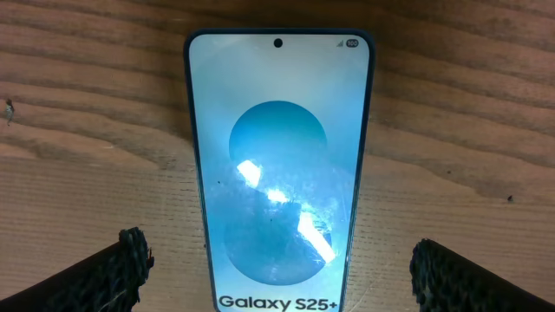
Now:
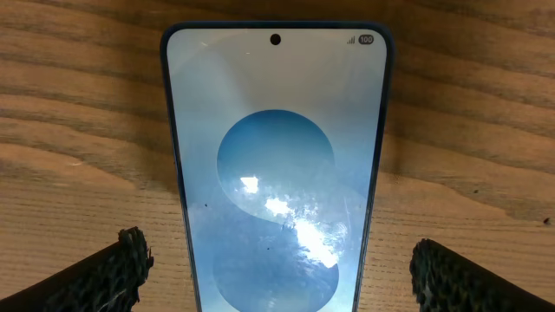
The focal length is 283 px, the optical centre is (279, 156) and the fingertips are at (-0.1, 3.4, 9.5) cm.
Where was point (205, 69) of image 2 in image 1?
[221, 67]
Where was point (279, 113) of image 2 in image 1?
[282, 104]
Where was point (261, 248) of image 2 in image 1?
[265, 219]
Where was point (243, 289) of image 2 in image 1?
[249, 255]
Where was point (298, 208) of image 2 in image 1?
[297, 185]
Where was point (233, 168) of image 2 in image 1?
[242, 150]
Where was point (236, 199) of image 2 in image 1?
[244, 177]
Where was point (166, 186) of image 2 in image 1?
[184, 167]
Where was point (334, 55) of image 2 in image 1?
[326, 56]
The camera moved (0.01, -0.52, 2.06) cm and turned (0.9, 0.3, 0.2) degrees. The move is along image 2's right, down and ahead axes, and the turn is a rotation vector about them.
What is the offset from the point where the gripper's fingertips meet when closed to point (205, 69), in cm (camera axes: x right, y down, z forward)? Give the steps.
Match in image 1: (221, 67)
Lens distortion: small
Without the rotation = (221, 67) rotated by (-0.9, -0.3, -0.2) degrees = (219, 72)
Shift in x = 219 - 205 = 14 px
Pixels from centre = 219 - 279 = -60 px
Depth = (focal length * move right - pixels from centre * move ahead) / shift = (283 * 0.01 - (-60) * 2.06) / 14 = (2.83 - (-123.6)) / 14 = 126.43 / 14 = 9.0 cm
Right of the camera = (x - centre x) * depth / focal length = (205 - 279) * 9.0 / 283 = -2.4 cm
Down from the camera = (y - centre y) * depth / focal length = (69 - 156) * 9.0 / 283 = -2.8 cm
From the fingertips = (right, down, depth) - fingertips = (-2.4, -2.8, 9.0) - (-0.1, 3.4, 9.5) = (-2.3, -6.2, -0.5) cm
Between the fingers? no
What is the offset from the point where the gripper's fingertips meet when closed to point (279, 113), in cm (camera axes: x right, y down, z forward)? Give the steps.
Match in image 1: (282, 104)
Lens distortion: small
Without the rotation = (282, 104) rotated by (-0.9, -0.3, -0.2) degrees = (280, 109)
Shift in y = 109 - 113 = -4 px, too small to triangulate
Depth by eye ~ 9.7 cm
Right of the camera = (x - centre x) * depth / focal length = (279 - 279) * 9.7 / 283 = 0.0 cm
Down from the camera = (y - centre y) * depth / focal length = (113 - 156) * 9.7 / 283 = -1.5 cm
From the fingertips = (right, down, depth) - fingertips = (0.0, -1.5, 9.7) - (-0.1, 3.4, 9.5) = (0.1, -4.9, 0.2) cm
Between the fingers? no
